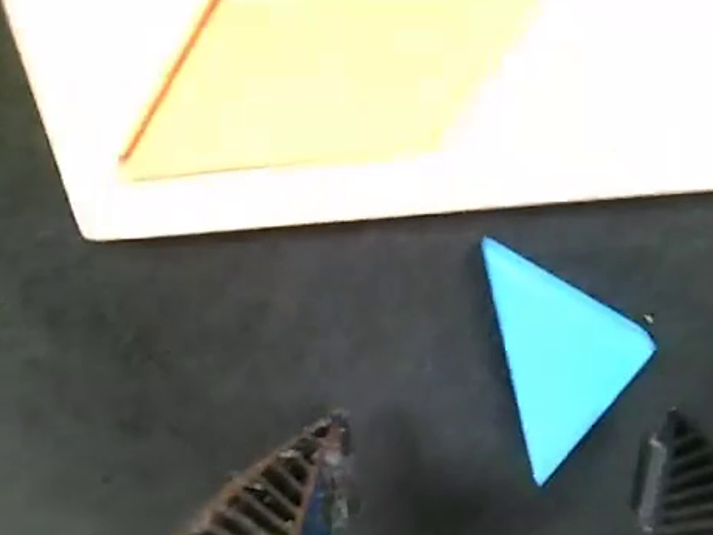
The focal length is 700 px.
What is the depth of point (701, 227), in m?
0.124
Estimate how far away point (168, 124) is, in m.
0.112
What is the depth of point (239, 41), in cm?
10.5
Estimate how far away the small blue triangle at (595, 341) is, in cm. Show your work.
Physical size ≈ 2.5 cm
Endpoints: (507, 362), (643, 331)
Apparent size = sqrt((643 - 507)^2 + (362 - 331)^2) = 139 px
Distance = focal length * physical size / apparent size = 700 * 2.5 / 139 = 12.6 cm
